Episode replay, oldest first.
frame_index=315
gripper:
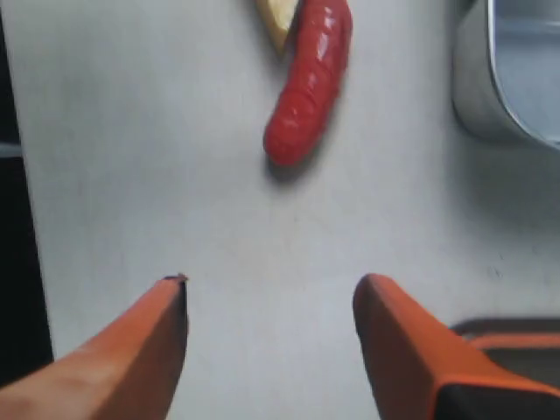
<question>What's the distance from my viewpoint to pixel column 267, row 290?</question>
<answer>Roughly 230 mm from the viewpoint.</answer>
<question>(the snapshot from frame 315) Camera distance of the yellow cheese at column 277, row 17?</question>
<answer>Looks like 209 mm.</answer>
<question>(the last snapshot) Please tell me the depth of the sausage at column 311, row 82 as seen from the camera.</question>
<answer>The camera is 207 mm from the sausage at column 311, row 82.</answer>
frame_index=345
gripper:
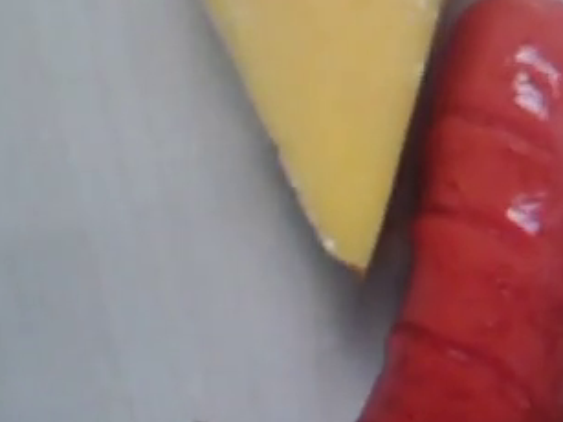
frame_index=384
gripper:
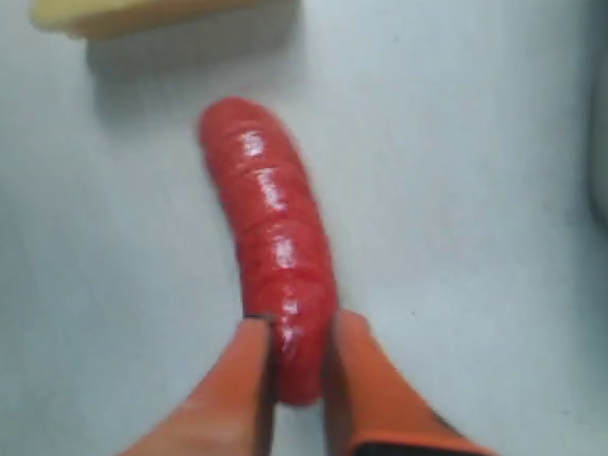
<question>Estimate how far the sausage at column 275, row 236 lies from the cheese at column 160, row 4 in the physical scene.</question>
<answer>Roughly 70 mm.</answer>
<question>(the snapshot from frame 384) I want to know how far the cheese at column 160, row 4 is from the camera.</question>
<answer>Depth: 138 mm.</answer>
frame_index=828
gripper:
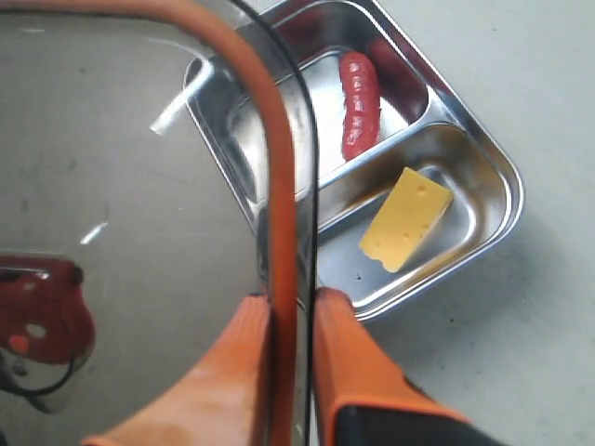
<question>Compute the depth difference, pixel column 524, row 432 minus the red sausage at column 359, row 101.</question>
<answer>Estimated -66 mm.</answer>
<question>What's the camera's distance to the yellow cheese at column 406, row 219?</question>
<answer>The depth is 299 mm.</answer>
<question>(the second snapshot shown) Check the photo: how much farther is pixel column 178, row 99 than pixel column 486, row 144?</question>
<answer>Estimated 34 mm.</answer>
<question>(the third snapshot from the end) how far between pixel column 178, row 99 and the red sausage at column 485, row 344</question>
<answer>I get 63 mm.</answer>
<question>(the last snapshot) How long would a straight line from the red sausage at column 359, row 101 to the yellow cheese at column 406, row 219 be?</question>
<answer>approx 100 mm</answer>
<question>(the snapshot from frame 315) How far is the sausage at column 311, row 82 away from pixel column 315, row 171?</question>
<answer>I get 49 mm.</answer>
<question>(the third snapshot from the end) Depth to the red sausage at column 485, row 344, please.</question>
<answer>The depth is 106 mm.</answer>
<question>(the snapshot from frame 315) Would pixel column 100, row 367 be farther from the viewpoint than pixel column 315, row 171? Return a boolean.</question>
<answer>False</answer>
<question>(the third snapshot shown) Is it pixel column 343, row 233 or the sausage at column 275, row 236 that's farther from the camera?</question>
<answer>Pixel column 343, row 233, I'd say.</answer>
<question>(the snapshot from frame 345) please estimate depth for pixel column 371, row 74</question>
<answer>102 mm.</answer>
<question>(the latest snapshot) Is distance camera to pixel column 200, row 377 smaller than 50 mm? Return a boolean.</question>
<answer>False</answer>
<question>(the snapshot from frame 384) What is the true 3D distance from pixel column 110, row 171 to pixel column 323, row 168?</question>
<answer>I get 73 mm.</answer>
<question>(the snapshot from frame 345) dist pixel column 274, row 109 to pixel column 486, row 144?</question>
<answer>26 mm or so.</answer>
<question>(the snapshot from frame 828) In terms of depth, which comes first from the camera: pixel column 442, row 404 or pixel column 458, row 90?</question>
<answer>Pixel column 442, row 404, it seems.</answer>
